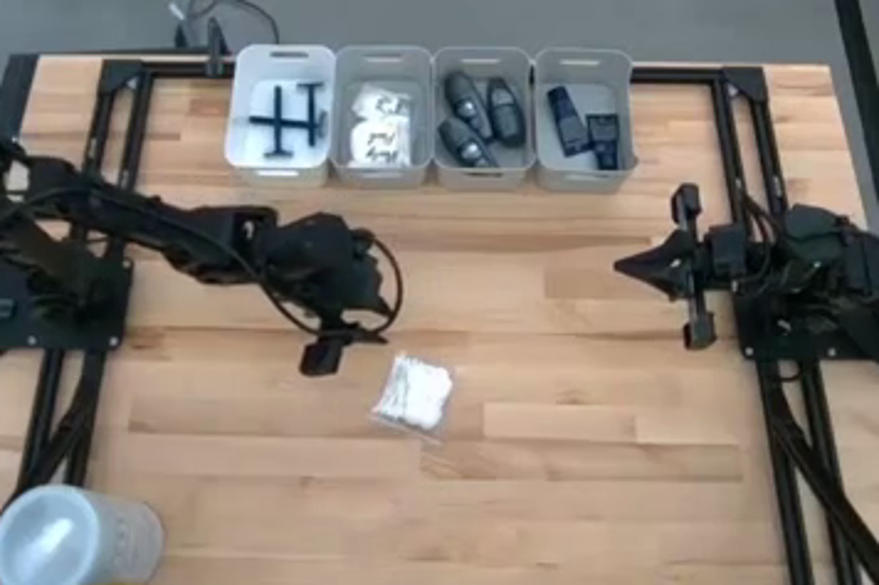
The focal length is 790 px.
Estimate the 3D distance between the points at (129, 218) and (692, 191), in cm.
59.8
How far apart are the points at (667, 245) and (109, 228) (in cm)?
58.4
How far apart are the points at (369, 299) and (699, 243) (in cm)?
37.3
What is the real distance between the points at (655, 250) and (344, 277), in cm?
34.8
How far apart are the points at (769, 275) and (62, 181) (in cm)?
71.9
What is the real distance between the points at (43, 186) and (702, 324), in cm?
65.9
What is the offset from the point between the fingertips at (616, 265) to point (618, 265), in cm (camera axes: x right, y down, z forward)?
0.1, -0.1, -0.6
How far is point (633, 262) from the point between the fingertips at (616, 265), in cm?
1.9
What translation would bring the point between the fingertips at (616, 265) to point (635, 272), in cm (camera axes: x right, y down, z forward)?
1.9, 0.7, -1.3
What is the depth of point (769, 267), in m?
0.85
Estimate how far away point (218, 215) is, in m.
0.81
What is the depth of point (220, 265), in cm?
79.7
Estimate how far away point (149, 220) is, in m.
0.76
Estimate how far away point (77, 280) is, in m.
0.90
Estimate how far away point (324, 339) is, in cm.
87.4
